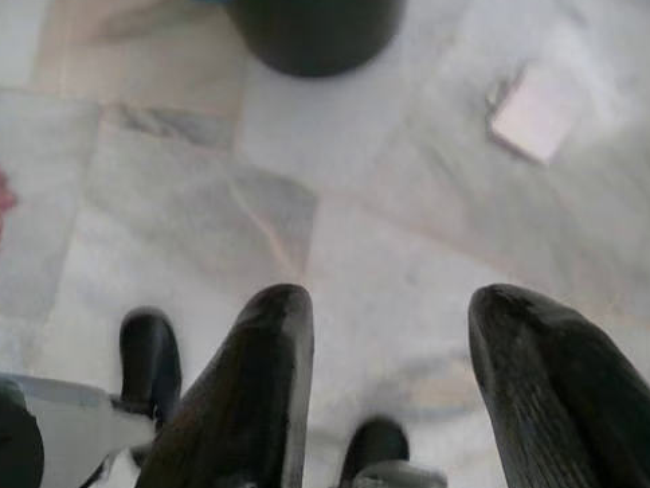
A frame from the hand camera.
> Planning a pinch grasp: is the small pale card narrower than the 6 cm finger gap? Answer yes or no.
No
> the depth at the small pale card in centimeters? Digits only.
70.2
